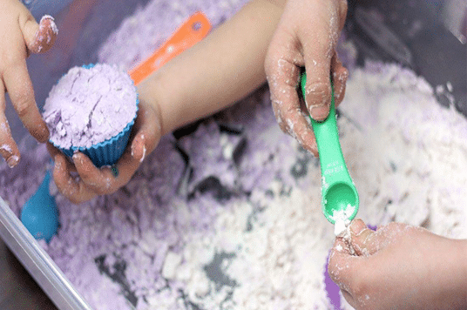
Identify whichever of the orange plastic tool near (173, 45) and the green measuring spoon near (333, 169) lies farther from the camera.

The orange plastic tool is further away.

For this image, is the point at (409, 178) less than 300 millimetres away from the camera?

No

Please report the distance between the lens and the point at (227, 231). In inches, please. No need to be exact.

That's 23 inches.

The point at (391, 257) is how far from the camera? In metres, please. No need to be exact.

Roughly 0.44 metres from the viewpoint.

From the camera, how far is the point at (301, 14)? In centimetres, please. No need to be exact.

Depth: 52 centimetres.

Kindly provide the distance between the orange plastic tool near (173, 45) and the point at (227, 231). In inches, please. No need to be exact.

I get 7 inches.

